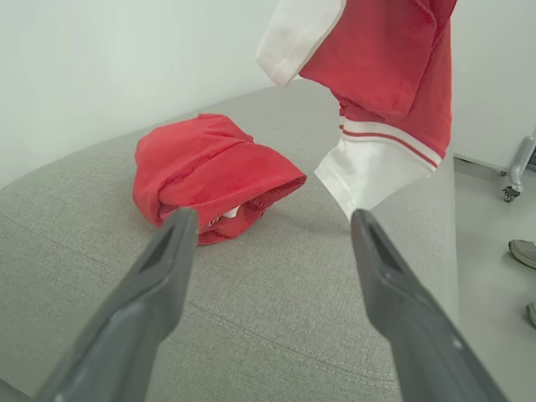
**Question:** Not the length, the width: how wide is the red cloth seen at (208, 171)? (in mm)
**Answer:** about 124 mm

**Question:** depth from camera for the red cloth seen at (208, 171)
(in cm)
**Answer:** about 33.3 cm

